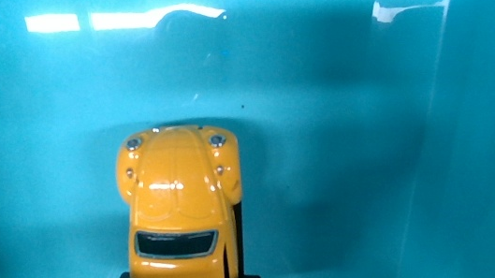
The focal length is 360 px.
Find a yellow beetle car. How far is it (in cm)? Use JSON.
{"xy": [180, 241], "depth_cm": 12.9}
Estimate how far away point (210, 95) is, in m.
0.16
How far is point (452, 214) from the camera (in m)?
0.15
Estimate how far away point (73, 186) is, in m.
0.18
